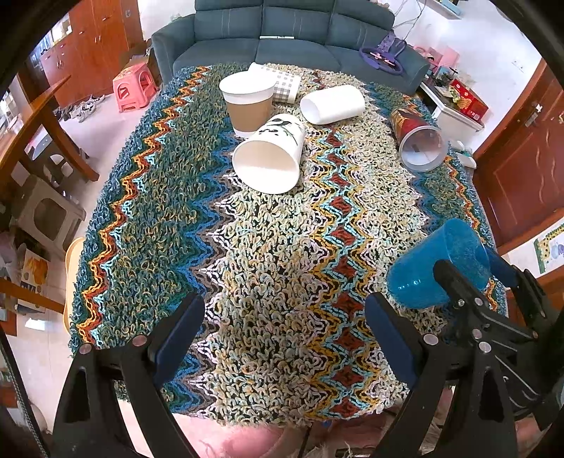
the rug at <275, 268> depth (centimeters) = 21
the surface at <346, 379> z-depth (centimeters) = 17
nearer item, the surface at <169, 186> vs the blue cup at <416, 272> = blue cup at <416, 272>
measured depth of the surface at <269, 356> (centimeters) = 18
the surface at <416, 258> distance from viewpoint (centimeters) = 16
the surface at <327, 361> depth (centimeters) = 18
less depth (the surface at <311, 160> vs the surface at <328, 307>) = surface at <328, 307>
